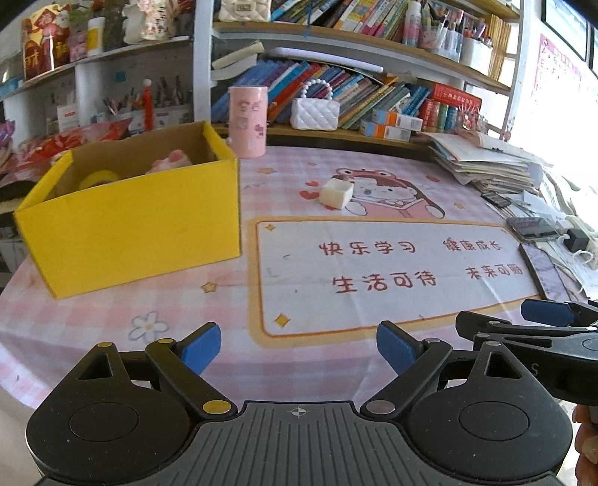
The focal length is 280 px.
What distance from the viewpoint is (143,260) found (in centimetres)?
26.5

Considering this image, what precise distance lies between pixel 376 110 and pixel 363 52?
213 millimetres

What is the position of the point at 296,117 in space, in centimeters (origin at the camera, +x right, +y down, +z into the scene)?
(-0.9, -36.4, 65.9)

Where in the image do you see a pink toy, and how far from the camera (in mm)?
(172,161), 351 mm

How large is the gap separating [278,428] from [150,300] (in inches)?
9.98

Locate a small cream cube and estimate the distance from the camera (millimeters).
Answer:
(335, 193), 427 millimeters

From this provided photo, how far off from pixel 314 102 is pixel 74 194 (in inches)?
24.80

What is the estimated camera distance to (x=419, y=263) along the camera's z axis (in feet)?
1.146

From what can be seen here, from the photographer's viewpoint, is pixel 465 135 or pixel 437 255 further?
pixel 465 135

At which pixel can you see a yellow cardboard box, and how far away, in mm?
(142, 224), 241 mm

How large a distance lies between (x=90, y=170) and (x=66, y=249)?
0.209 m

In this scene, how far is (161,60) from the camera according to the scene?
0.702m

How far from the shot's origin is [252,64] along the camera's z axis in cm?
58.3

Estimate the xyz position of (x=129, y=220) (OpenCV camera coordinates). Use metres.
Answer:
(-0.165, -0.037, 0.231)

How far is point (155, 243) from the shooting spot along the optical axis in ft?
0.856

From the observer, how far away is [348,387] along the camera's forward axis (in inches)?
8.31

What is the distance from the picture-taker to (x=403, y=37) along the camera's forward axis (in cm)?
57.2

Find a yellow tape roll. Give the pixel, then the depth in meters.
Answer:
(99,178), 0.296 meters

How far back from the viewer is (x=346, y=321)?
26.6 centimetres

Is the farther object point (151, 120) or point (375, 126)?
point (375, 126)
